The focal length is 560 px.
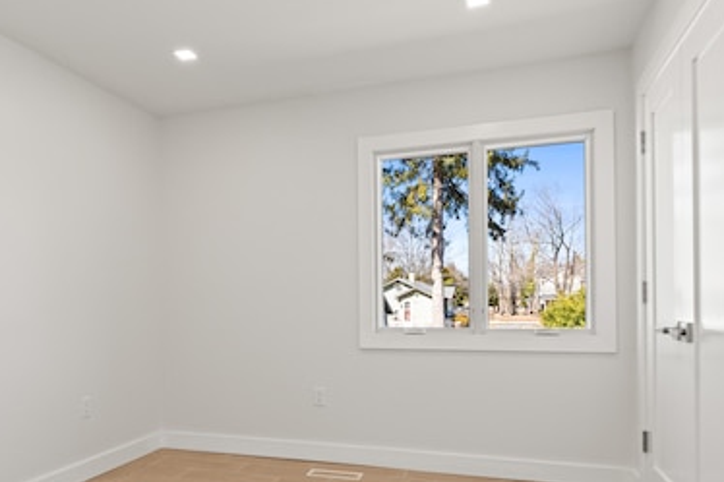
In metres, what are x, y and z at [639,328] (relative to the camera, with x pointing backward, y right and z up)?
(-3.15, 1.46, -0.48)

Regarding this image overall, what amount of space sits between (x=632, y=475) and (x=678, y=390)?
1.04 metres

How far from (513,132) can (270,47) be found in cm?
155

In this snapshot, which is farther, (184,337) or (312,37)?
(184,337)

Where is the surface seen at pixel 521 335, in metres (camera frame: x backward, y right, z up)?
(-3.52, 0.96, -0.60)

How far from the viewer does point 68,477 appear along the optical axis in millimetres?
3053

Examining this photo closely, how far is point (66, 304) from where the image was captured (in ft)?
10.6

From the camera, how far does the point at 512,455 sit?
3.44m

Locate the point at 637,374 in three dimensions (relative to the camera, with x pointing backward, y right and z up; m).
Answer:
(-3.22, 1.50, -0.75)

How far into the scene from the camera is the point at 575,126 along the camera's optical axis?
357 cm

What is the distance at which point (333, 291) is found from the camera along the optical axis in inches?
151

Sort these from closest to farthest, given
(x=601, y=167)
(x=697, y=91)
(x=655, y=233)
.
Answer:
(x=697, y=91) → (x=655, y=233) → (x=601, y=167)

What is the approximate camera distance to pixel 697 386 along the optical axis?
88.2 inches

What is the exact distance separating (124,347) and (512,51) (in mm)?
3076

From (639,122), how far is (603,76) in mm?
482

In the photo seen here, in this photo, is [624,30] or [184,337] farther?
[184,337]

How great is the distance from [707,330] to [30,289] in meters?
3.20

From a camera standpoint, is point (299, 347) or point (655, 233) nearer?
point (655, 233)

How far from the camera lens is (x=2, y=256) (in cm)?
280

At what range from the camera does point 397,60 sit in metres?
3.56

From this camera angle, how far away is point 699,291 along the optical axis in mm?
2252

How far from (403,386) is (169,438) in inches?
72.5

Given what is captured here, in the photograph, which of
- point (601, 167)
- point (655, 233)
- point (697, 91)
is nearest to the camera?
point (697, 91)
